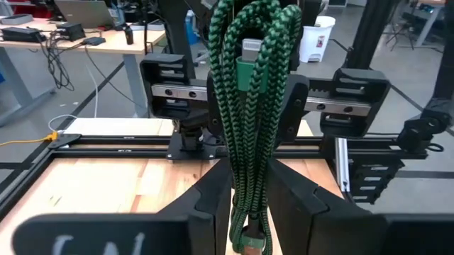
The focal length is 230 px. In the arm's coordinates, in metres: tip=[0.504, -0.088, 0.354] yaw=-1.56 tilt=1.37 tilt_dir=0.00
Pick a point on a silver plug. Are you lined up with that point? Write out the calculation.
Silver plug: pixel (252, 49)
Spot straight below the gripper: (250, 169)
Gap right in the picture ~ -0.004 m
Gap up in the picture ~ 0.008 m
Picture right, in the arm's axes = (cos(yaw), sin(yaw)) = (cos(-1.56), sin(-1.56)) = (0.011, -1.000)
Picture up, in the arm's axes = (-sin(yaw), cos(yaw)) = (1.000, 0.011)
Move = gap right * picture right + gap up * picture up = -0.004 * (0.011, -1.000) + 0.008 * (1.000, 0.011) = (0.008, 0.004) m
Target = tip + move = (0.504, -0.088) + (0.008, 0.004) = (0.512, -0.084) m
Length of the move = sqrt(0.008**2 + 0.004**2) = 0.009 m
Lined up (within 0.02 m)? 0.009 < 0.02, so yes
